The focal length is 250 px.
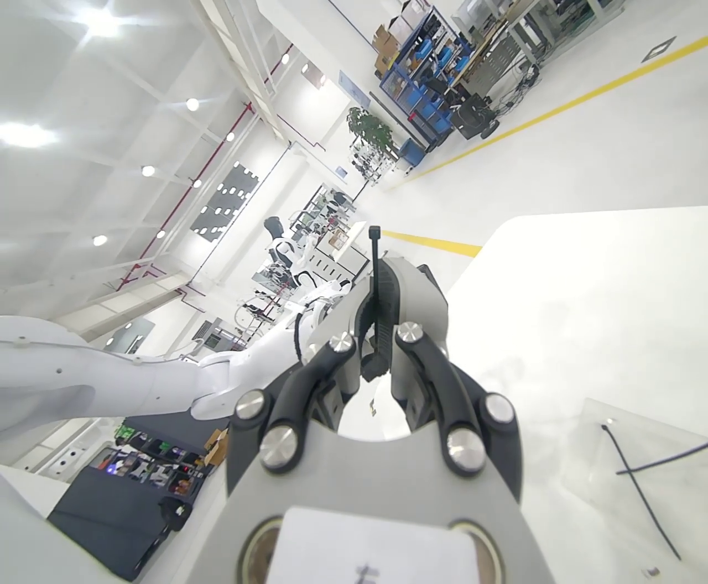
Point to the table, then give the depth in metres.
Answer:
[581,288], 0.383 metres

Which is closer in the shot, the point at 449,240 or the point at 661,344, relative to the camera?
the point at 661,344

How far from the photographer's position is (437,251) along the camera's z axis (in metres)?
2.345

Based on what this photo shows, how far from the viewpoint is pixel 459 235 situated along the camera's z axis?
7.195 feet

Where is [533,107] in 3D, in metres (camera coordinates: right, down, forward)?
(1.640, -1.726, 2.555)

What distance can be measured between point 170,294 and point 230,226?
2.171 meters

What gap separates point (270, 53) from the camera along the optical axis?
5221 mm

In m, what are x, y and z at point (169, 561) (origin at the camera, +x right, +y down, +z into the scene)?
(-2.542, 3.552, 2.998)

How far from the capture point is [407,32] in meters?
3.856

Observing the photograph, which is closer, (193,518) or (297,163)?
(193,518)

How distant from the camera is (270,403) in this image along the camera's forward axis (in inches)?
2.77

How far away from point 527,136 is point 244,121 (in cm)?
657.9

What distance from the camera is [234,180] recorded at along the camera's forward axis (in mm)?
6217

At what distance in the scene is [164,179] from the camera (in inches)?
204.97

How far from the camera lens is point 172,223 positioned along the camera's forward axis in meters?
6.106

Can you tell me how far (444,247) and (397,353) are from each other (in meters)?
2.315

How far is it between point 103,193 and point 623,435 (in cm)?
650.5

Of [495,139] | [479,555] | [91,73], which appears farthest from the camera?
[91,73]

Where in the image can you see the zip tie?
[375, 249]
